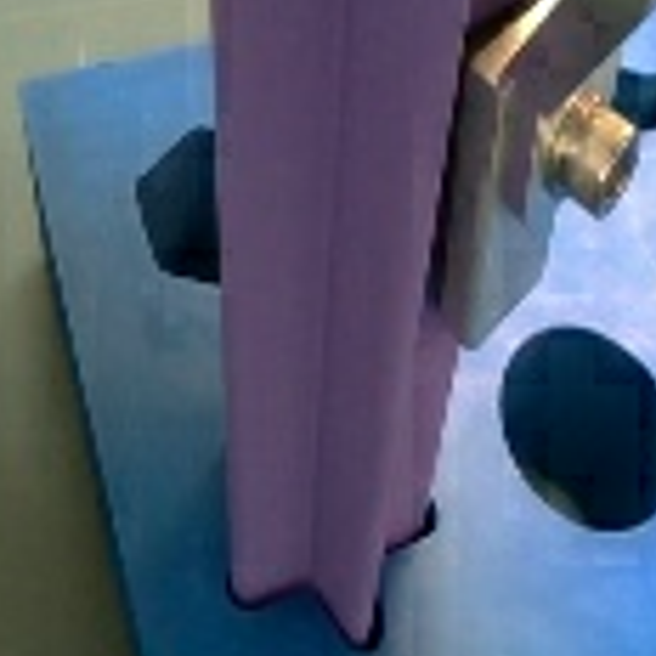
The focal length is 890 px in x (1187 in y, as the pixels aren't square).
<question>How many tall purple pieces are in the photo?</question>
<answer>One</answer>
<question>depth of pixel (506, 370)
In cm, please.</question>
<answer>Roughly 21.0 cm</answer>
<question>Are the camera and the board at (551, 653) separated by more than 7.3 cm?</question>
<answer>Yes</answer>
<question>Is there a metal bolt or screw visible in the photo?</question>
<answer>Yes, a metal bolt is visible on the right side.</answer>
<question>For this image, determine the depth of the spot at (347, 200). In cm, please.</question>
<answer>Roughly 12.1 cm</answer>
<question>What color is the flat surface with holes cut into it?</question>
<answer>Blue</answer>
